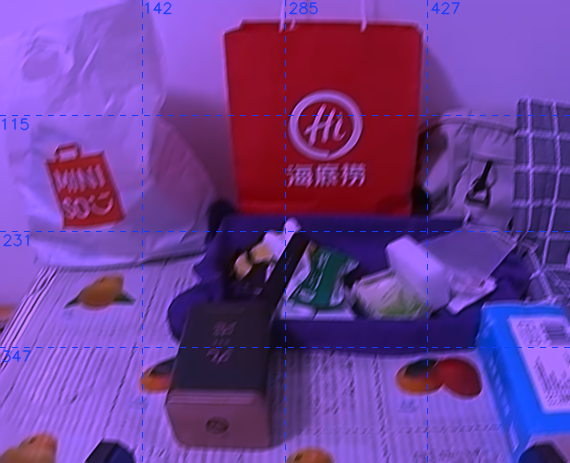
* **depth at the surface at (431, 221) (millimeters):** 633
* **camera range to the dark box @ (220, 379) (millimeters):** 374
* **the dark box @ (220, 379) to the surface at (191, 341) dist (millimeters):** 53
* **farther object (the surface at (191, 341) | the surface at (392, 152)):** surface at (392, 152)
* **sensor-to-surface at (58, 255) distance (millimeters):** 618
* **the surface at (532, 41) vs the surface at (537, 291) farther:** surface at (532, 41)
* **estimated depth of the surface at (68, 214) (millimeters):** 562
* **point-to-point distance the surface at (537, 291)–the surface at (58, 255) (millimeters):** 594
